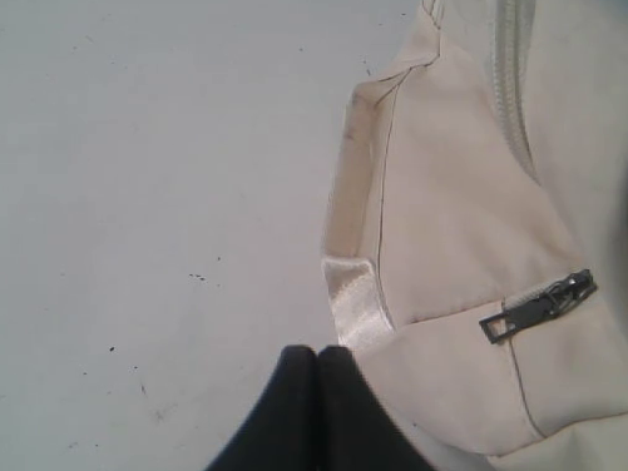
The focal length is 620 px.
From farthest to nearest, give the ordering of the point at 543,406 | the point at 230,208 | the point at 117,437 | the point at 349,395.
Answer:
the point at 230,208 > the point at 117,437 > the point at 543,406 > the point at 349,395

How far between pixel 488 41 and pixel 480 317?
0.330ft

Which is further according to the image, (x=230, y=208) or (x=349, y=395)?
(x=230, y=208)

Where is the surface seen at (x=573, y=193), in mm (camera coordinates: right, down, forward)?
(62, -10, 149)

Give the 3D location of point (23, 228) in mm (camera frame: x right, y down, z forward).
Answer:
(-169, -4, 359)

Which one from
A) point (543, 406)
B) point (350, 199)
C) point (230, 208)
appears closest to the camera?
point (543, 406)

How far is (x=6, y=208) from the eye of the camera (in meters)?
0.373

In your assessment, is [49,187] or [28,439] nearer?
[28,439]

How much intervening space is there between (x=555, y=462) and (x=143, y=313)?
19.9cm

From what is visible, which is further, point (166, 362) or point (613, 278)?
point (166, 362)

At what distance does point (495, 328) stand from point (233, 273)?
0.498 feet

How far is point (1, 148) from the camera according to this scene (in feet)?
1.380

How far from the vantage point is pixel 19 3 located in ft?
1.958

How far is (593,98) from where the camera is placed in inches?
5.40

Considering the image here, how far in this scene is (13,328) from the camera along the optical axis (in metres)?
0.304

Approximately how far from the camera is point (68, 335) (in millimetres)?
300

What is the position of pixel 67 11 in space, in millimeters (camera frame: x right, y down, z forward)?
(-232, -210, 578)

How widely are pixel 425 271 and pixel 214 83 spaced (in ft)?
0.938

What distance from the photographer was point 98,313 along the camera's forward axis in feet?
1.015

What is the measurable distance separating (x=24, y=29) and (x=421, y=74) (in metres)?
0.397

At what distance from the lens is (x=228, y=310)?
1.009ft

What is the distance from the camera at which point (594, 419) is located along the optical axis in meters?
0.187

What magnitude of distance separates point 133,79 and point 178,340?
26.7cm
